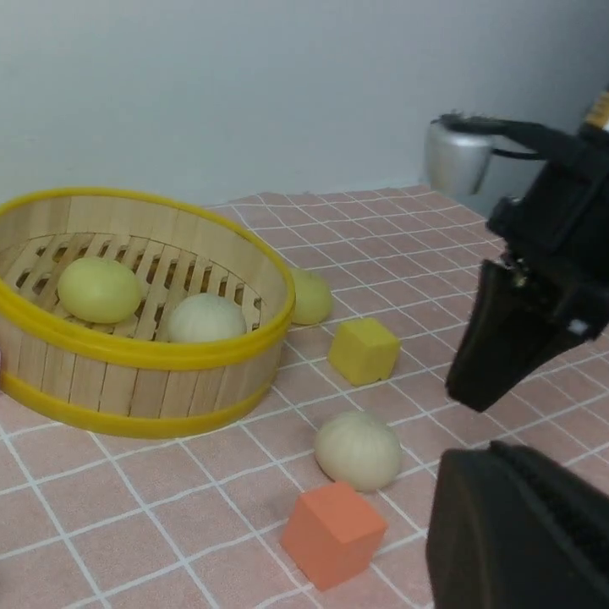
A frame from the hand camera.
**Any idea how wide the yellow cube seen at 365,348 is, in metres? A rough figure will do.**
0.05 metres

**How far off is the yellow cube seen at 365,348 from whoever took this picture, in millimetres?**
547 millimetres

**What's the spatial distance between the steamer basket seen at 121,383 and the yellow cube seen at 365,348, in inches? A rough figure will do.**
8 inches

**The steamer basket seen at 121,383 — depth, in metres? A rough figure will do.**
0.44 metres

